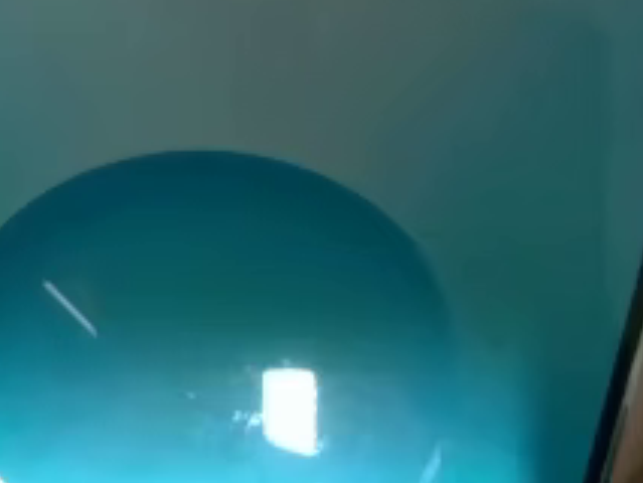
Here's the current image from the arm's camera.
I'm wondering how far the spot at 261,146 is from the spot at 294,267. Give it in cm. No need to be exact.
around 1 centimetre
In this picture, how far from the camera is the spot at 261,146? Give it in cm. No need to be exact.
around 7 centimetres
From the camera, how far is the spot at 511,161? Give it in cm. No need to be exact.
around 7 centimetres
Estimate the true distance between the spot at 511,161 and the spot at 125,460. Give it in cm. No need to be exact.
around 4 centimetres
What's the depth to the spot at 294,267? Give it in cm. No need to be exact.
around 8 centimetres
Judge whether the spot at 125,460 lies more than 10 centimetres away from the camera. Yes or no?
no
